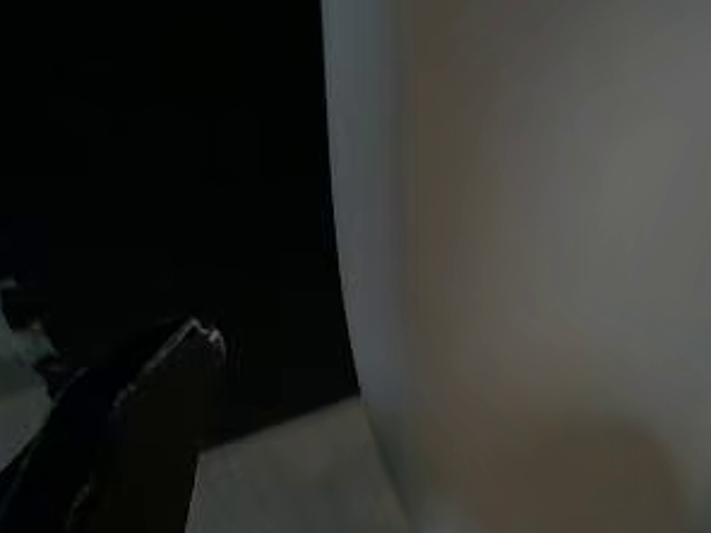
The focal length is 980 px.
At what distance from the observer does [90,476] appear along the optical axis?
0.264ft

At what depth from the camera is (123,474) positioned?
85mm

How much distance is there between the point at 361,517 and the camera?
848mm

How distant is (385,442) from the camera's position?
9.89 inches
